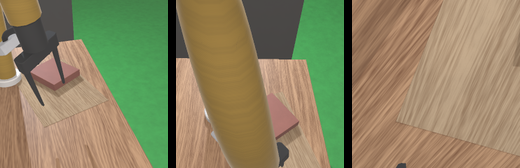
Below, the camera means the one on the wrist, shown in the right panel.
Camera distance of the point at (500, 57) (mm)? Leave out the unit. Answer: 192
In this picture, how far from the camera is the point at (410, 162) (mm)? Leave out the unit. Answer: 219
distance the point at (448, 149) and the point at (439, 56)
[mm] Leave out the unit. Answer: 99
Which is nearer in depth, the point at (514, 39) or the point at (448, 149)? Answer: point at (514, 39)
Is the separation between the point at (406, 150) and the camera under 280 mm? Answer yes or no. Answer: yes
